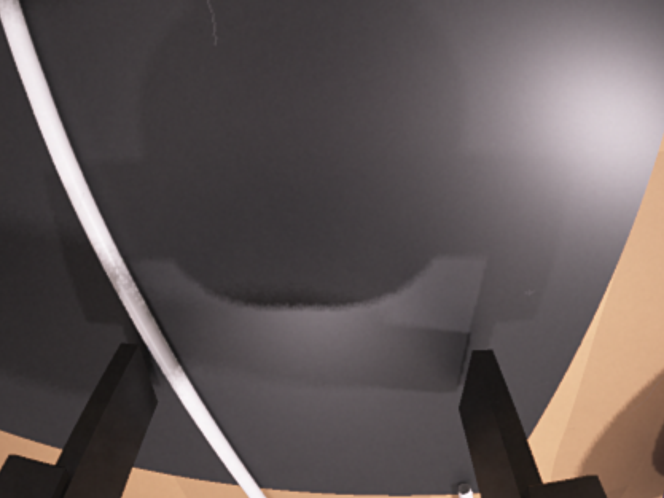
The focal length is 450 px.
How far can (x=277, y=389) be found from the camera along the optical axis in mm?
126

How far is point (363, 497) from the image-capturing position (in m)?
0.157

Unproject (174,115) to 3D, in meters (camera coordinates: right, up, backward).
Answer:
(-0.033, 0.028, -0.089)

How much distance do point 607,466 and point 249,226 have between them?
0.181m

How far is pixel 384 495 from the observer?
0.155m

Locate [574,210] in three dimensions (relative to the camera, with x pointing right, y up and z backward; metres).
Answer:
(0.059, 0.009, -0.099)

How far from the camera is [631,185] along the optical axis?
0.096m

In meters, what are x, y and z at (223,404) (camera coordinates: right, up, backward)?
(-0.033, -0.047, -0.130)

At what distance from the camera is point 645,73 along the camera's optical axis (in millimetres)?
82

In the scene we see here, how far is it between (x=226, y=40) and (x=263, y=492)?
154 mm

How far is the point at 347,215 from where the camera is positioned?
10.0 cm

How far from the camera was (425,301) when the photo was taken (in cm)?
11.1

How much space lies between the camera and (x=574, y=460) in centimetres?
15.2

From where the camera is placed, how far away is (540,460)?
0.150 meters
